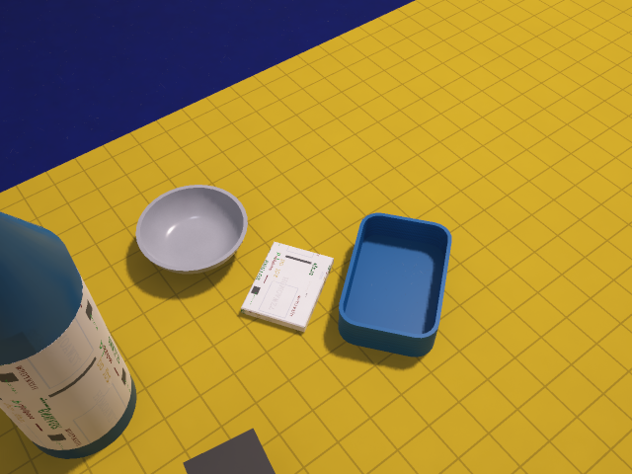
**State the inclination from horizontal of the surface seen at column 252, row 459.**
0°.

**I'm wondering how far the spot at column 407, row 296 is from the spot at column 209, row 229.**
159 millimetres.

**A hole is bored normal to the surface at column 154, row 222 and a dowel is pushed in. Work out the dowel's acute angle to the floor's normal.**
57°.

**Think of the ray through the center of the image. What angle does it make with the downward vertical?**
38°.

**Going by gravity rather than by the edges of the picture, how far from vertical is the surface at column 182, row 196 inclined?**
24°.

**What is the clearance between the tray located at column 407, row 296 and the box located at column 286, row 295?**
15 millimetres.

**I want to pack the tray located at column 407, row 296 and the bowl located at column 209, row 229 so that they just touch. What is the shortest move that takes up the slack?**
79 millimetres.

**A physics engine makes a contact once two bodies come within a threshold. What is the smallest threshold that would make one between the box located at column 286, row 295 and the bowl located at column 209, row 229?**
21 millimetres.

